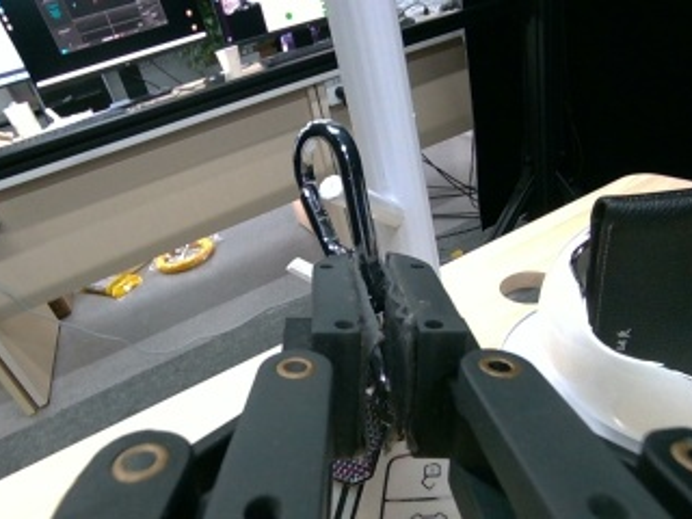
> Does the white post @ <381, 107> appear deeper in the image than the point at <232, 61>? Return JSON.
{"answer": false}
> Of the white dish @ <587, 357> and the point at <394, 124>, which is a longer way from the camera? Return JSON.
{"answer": "white dish @ <587, 357>"}
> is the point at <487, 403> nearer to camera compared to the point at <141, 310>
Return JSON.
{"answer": true}
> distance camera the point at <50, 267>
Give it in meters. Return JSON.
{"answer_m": 1.36}
